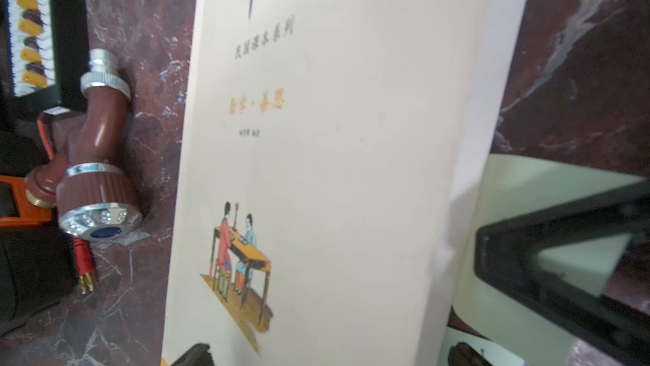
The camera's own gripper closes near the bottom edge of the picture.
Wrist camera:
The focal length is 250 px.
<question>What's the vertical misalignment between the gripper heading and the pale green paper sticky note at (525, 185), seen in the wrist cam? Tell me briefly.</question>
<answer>Go 6.2 centimeters up.</answer>
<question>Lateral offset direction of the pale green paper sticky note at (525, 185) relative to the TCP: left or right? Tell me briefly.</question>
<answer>Right, I think.</answer>
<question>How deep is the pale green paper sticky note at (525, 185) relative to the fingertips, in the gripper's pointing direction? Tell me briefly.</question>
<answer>About 0.7 centimeters.</answer>
